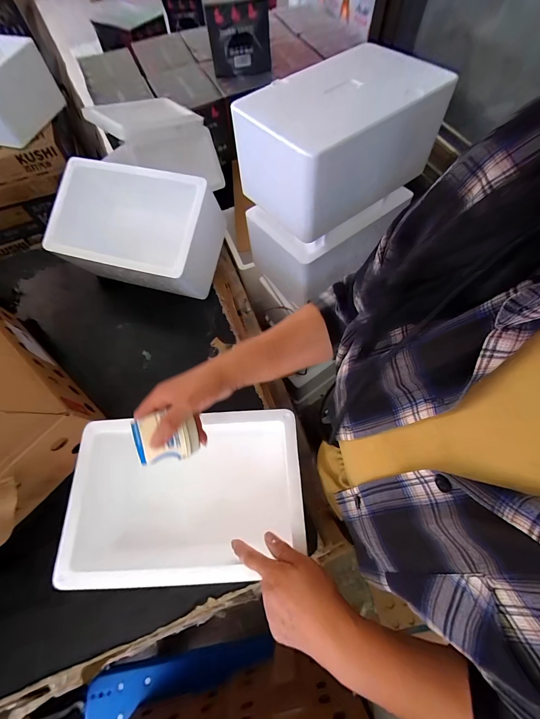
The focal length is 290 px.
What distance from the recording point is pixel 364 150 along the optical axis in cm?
46.8

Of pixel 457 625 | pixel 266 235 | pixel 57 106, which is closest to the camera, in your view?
pixel 457 625

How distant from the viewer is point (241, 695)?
77.6cm

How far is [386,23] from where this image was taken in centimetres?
76.8

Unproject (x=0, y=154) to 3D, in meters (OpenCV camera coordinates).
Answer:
(-0.684, -0.521, 0.747)

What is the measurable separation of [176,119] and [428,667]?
1159mm

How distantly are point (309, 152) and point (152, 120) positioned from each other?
0.60 m

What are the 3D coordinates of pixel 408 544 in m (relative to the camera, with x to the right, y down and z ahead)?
(0.110, 0.147, 0.234)

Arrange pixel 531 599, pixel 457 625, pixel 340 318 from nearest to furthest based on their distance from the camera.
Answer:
1. pixel 531 599
2. pixel 457 625
3. pixel 340 318

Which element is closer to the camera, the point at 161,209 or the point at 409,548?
the point at 409,548

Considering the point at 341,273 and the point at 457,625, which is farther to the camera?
the point at 341,273

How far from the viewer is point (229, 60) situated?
0.94 metres

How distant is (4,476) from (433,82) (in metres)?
0.93

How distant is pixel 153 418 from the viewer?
0.36 metres

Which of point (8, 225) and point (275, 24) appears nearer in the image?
point (8, 225)

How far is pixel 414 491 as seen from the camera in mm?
239

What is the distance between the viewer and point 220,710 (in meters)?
0.76

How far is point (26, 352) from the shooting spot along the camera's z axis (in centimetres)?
57.3

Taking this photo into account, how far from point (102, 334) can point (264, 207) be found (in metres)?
0.50

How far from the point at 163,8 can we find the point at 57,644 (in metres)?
2.04

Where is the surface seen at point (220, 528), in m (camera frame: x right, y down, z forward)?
(-0.092, 0.315, 0.549)

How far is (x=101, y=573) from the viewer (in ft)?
1.29

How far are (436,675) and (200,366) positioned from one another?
38.8 cm
